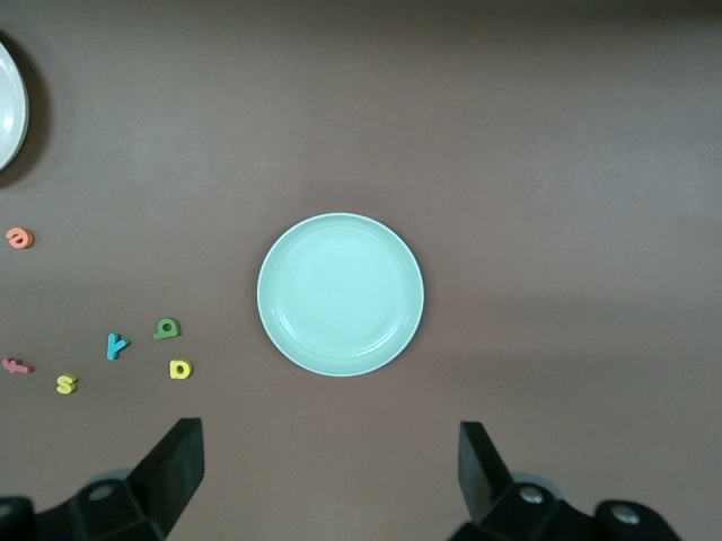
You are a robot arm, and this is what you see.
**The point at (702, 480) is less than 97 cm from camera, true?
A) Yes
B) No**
A) Yes

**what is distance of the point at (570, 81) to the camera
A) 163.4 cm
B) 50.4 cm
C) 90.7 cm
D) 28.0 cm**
B) 50.4 cm

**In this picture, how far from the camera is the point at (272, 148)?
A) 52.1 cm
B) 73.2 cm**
A) 52.1 cm

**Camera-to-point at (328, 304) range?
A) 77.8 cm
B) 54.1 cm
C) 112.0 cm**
B) 54.1 cm

